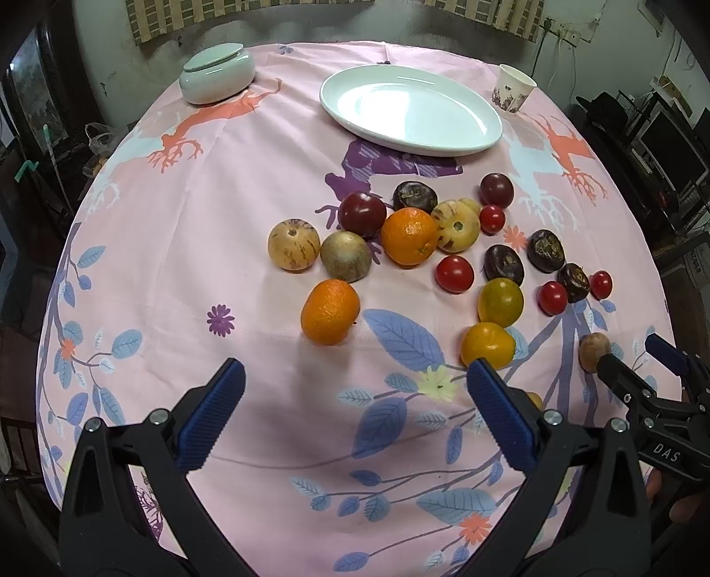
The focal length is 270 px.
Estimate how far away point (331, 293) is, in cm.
17.8
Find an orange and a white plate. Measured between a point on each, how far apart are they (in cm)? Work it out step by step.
Orange: at (331, 309), depth ≈ 17.4 cm
White plate: at (403, 109), depth ≈ 33.2 cm
Gap in the image plane ≈ 27.9 cm
Depth gap = 33.2 - 17.4 = 15.8 cm
Total distance = √(gap in the image plane² + depth gap²) = √(27.9² + 15.8²) = 32.1 cm
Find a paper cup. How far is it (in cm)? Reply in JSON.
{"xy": [514, 87], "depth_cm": 30.7}
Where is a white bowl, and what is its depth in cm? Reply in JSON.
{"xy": [220, 71], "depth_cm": 29.6}
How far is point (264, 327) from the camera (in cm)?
20.1
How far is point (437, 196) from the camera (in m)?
0.265
